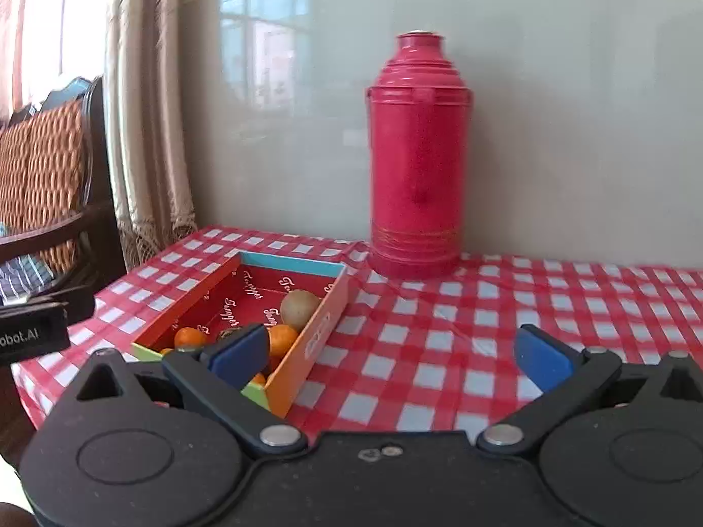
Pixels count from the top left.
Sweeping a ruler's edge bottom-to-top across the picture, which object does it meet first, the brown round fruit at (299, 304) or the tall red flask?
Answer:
the brown round fruit
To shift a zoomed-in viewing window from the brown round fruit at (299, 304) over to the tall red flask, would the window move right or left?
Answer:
right
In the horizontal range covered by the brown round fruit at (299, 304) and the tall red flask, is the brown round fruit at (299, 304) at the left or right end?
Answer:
left
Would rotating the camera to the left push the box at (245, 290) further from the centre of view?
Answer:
no
